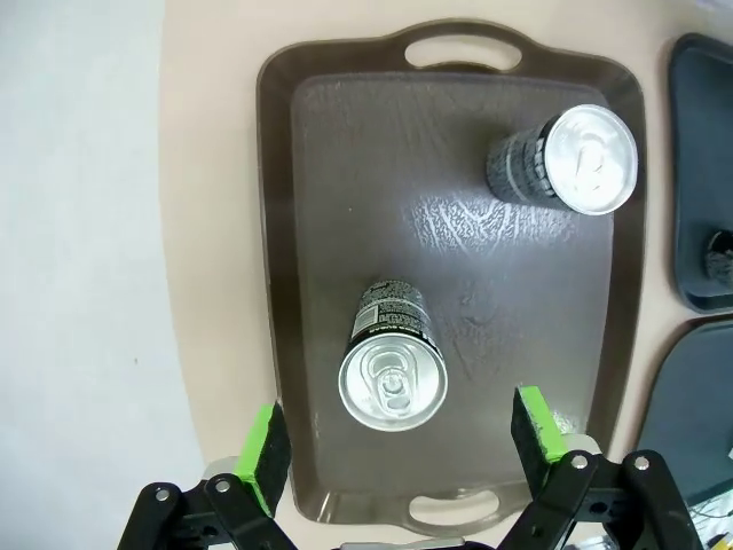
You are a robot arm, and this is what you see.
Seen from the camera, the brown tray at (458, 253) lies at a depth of two hundred ninety-four millimetres.
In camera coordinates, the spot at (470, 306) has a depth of three hundred two millimetres.
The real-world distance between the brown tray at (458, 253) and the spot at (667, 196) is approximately two hundred eleven millimetres.
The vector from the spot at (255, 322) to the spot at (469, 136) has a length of two hundred four millimetres.
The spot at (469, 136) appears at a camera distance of two hundred seventy-seven millimetres.
